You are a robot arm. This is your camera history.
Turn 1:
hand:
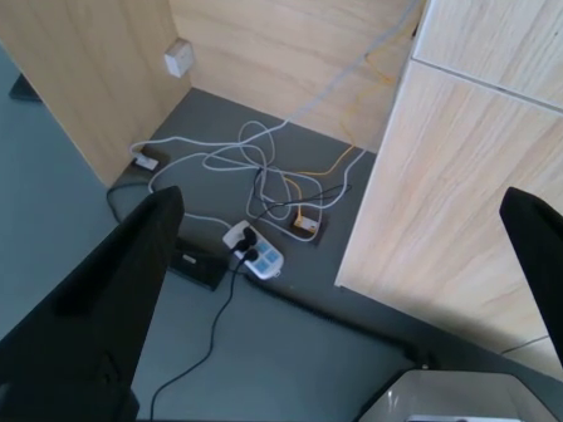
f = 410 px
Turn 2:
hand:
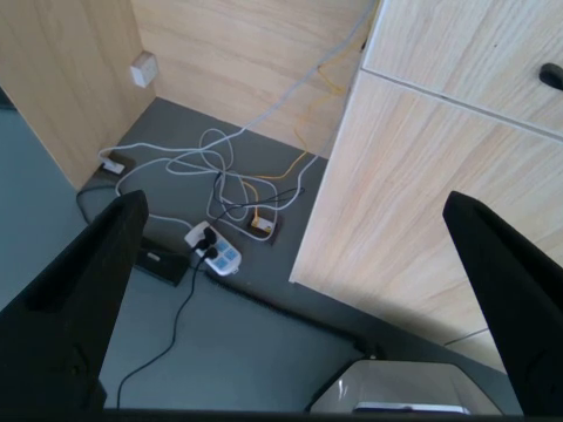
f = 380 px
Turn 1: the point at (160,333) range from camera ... 39 inches
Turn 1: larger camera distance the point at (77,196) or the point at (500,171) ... the point at (77,196)
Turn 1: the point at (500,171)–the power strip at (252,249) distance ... 26 inches
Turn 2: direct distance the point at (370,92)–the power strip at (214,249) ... 27 inches
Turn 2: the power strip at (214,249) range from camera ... 41 inches
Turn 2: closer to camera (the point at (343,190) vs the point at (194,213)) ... the point at (343,190)
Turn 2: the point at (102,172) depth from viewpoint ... 44 inches
